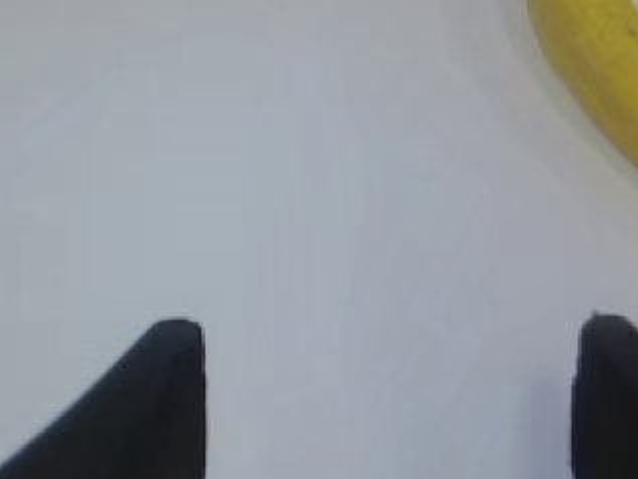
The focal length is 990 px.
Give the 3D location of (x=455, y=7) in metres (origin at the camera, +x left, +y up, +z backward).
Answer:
(-0.062, 0.105, -0.437)

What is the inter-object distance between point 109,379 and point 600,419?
0.169ft

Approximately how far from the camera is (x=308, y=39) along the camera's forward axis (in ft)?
1.412

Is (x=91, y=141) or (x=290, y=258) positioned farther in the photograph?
(x=91, y=141)

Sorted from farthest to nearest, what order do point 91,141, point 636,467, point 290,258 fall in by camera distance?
point 91,141
point 290,258
point 636,467

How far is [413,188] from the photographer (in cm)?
39.0

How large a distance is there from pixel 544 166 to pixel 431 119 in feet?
0.165

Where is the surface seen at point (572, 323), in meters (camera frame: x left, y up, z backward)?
(-0.092, -0.030, -0.359)

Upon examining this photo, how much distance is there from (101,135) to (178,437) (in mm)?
314

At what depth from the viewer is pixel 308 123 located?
1.337 feet

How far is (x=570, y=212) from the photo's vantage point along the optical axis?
1.254 ft

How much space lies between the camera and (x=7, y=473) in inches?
3.49

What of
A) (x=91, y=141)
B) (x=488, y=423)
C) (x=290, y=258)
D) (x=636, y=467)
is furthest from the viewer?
(x=91, y=141)

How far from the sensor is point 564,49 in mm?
397

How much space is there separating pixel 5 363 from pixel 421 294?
14.9cm

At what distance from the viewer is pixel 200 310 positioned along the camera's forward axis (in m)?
0.368

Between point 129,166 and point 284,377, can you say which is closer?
point 284,377

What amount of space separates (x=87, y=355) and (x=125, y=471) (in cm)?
27.7

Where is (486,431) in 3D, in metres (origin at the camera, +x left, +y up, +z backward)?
(-0.057, -0.064, -0.341)

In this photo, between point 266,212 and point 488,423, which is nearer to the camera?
point 488,423

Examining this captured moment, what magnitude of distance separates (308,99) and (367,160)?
40mm

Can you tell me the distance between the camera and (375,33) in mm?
431

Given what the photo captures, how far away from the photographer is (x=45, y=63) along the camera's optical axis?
16.82 inches
